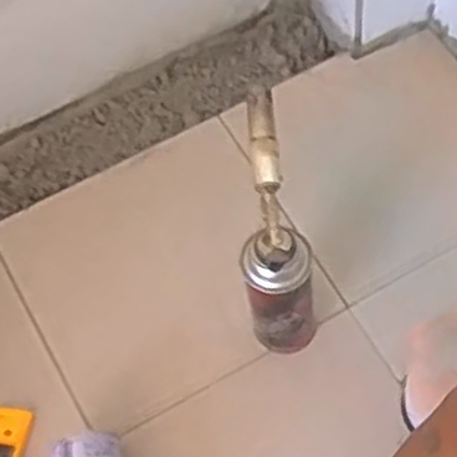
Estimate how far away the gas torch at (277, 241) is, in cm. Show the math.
Opposite edges: (265, 89), (282, 353)
Physical size ≈ 25.7 cm
Size in the image = √((282 - 265)² + (353 - 89)²) = 265 px
Focal length ≈ 850 px
Depth = focal length × physical size / size in the image = 850 × 25.7 / 265 = 82.4 cm
